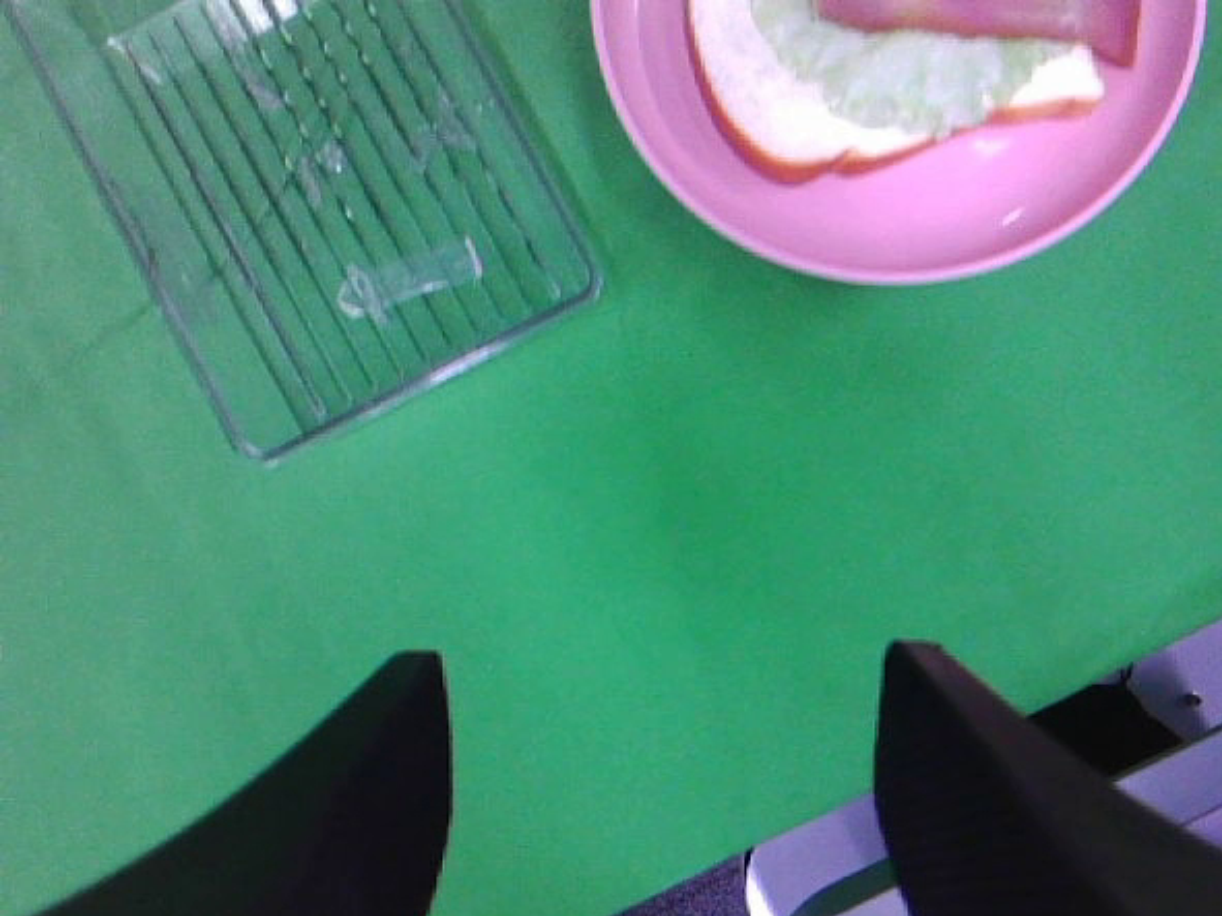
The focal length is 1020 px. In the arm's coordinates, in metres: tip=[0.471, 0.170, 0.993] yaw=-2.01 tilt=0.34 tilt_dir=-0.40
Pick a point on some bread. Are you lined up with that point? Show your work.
Bread: at (774, 112)
Where the gripper would land: (653, 521)
Gap right in the picture ≈ 0.040 m
Gap up in the picture ≈ 0.147 m
Picture right, in the arm's axes = (cos(yaw), sin(yaw)) = (cos(-2.01), sin(-2.01)) = (-0.425, -0.905)
Picture up, in the arm's axes = (-sin(yaw), cos(yaw)) = (0.905, -0.425)
Move = gap right × picture right + gap up × picture up = 0.040 × (-0.425, -0.905) + 0.147 × (0.905, -0.425) = (0.116, -0.099) m
New position = tip + move = (0.471, 0.170) + (0.116, -0.099) = (0.587, 0.071) m
Distance to move = √(0.116² + (-0.099)²) = 0.153 m
Lined up (within 0.02 m)? 0.153 ≥ 0.02, so no
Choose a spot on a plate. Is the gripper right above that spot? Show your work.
Plate: at (981, 201)
Where the gripper would land: (653, 521)
Gap right in the picture ≈ 0.119 m
Gap up in the picture ≈ 0.121 m
Picture right, in the arm's axes = (cos(yaw), sin(yaw)) = (cos(-2.01), sin(-2.01)) = (-0.425, -0.905)
Picture up, in the arm's axes = (-sin(yaw), cos(yaw)) = (0.905, -0.425)
Move = gap right × picture right + gap up × picture up = 0.119 × (-0.425, -0.905) + 0.121 × (0.905, -0.425) = (0.059, -0.159) m
New position = tip + move = (0.471, 0.170) + (0.059, -0.159) = (0.530, 0.011) m
Distance to move = √(0.059² + (-0.159)²) = 0.170 m
Lined up (within 0.02 m)? 0.170 ≥ 0.02, so no
